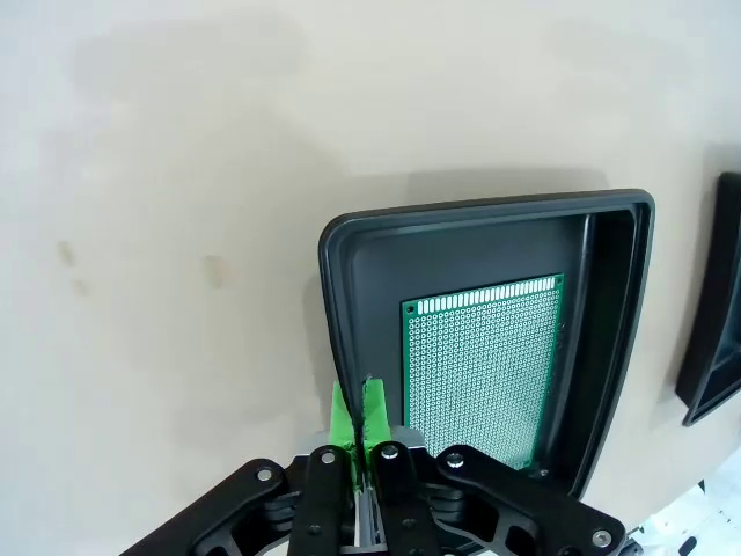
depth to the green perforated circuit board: 0.167 metres
